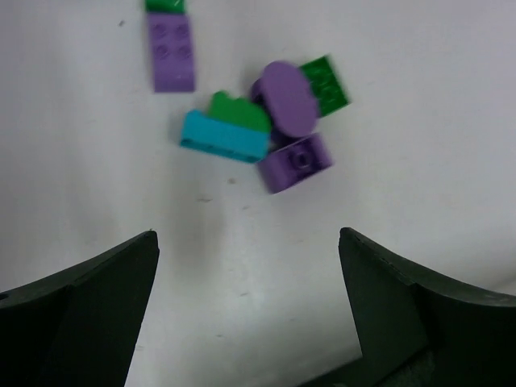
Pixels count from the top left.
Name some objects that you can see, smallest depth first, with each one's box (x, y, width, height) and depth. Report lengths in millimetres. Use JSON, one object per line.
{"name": "teal toy block", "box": [181, 110, 88, 53], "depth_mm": 227}
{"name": "purple toy block", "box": [148, 13, 47, 79], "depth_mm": 236}
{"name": "green toy block", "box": [207, 91, 65, 42], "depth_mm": 237}
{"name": "purple toy block", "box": [251, 61, 68, 83], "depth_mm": 249}
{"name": "purple toy block", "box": [258, 133, 75, 61], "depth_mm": 257}
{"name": "green toy block", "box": [301, 56, 49, 61], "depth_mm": 276}

